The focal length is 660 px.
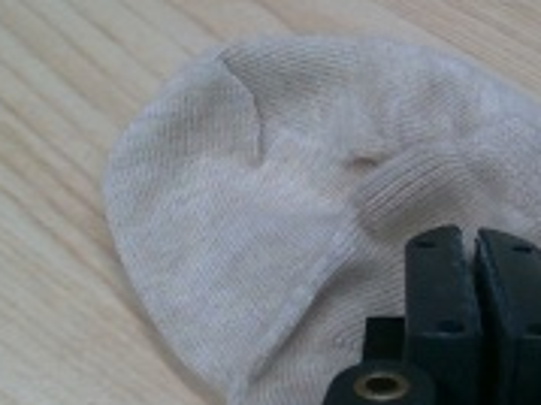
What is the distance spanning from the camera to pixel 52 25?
0.538 ft

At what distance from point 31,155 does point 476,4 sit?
0.329 feet

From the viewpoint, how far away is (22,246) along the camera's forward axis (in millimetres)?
133

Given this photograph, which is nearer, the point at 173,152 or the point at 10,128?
the point at 173,152

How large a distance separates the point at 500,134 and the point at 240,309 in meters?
0.05

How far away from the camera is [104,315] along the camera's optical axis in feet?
0.40

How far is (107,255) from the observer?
12.3 centimetres

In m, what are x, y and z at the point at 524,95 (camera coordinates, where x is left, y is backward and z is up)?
(-0.052, -0.130, 0.022)

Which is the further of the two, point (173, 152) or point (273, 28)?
point (273, 28)

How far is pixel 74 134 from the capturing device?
0.15 meters

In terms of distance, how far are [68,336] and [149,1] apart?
82mm

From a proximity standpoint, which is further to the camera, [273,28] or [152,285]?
[273,28]

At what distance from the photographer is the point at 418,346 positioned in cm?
7.1

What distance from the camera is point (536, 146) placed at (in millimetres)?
98

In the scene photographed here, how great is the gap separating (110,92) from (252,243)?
0.06 meters

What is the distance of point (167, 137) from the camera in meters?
0.12

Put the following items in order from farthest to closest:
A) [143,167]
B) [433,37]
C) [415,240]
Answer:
[433,37] → [143,167] → [415,240]

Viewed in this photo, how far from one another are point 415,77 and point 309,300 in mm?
44

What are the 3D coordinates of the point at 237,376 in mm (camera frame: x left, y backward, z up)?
(4, -94, -24)

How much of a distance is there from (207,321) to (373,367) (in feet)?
0.12

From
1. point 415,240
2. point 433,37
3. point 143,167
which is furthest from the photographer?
point 433,37

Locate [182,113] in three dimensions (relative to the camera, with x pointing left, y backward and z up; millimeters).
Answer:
(14, -119, 15)

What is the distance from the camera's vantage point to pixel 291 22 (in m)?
0.15
